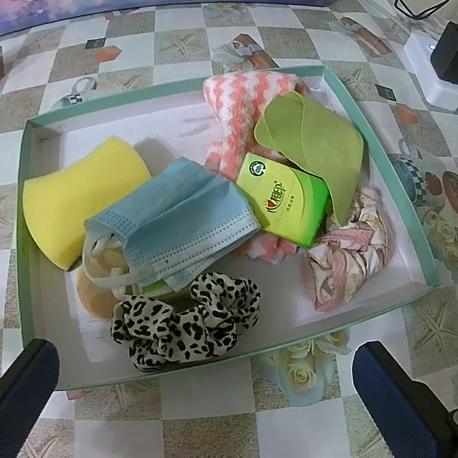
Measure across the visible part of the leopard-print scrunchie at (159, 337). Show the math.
True size ≈ 8.9 cm
Edge pixels: (121, 344), (259, 299)
Size in the image = √((259 - 121)² + (344 - 299)²) = 145 px
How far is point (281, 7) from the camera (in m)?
0.414
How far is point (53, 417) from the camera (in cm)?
21.3
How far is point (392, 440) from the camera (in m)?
0.074
